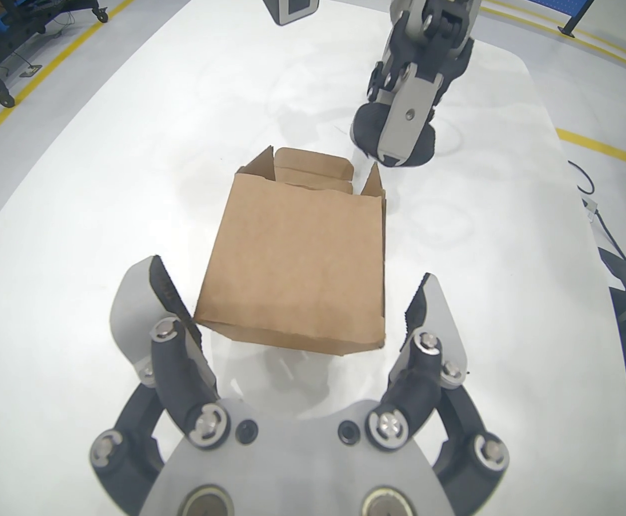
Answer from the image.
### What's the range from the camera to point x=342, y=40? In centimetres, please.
Close to 35.6 cm.

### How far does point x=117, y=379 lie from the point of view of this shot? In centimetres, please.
Roughly 14.4 cm.

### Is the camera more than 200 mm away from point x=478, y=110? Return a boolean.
true

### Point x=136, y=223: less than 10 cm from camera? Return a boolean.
false

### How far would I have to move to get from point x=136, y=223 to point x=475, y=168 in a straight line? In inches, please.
I get 13.7 in.

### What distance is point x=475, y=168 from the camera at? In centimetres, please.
That's 27.1 cm.

